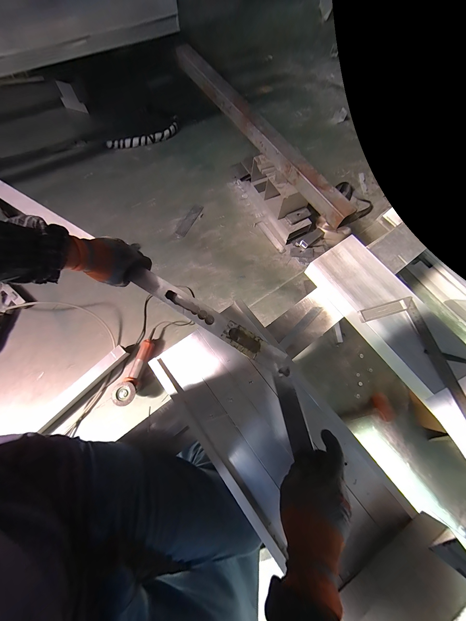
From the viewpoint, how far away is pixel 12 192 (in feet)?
1.88

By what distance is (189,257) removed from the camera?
1.22 m

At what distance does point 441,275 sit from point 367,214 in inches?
20.58

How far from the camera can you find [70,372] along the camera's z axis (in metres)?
1.01

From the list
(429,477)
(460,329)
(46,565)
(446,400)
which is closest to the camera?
(46,565)

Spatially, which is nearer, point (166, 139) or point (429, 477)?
point (429, 477)

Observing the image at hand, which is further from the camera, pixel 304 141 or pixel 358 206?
pixel 304 141

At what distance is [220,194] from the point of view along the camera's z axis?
1390 millimetres

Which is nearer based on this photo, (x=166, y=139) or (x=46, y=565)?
(x=46, y=565)

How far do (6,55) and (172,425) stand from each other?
5.745ft

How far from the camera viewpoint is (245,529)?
39.8 centimetres

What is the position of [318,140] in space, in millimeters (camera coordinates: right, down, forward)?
(619, -1239, 1624)

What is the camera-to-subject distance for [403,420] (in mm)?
982

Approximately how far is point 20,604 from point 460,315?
165.3 centimetres

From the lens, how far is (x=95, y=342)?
42.24 inches

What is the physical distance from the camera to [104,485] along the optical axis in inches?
13.10

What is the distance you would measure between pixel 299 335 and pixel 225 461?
0.31 meters

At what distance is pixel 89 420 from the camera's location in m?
0.93

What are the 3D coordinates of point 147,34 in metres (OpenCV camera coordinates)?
(-0.497, -1.614, 1.305)

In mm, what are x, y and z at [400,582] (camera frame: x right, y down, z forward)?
(240, 390, 319)

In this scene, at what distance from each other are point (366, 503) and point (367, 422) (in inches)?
26.77

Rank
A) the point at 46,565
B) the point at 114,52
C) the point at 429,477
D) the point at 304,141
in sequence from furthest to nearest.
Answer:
the point at 304,141 → the point at 114,52 → the point at 429,477 → the point at 46,565

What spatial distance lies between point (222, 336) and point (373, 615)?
43.8 cm
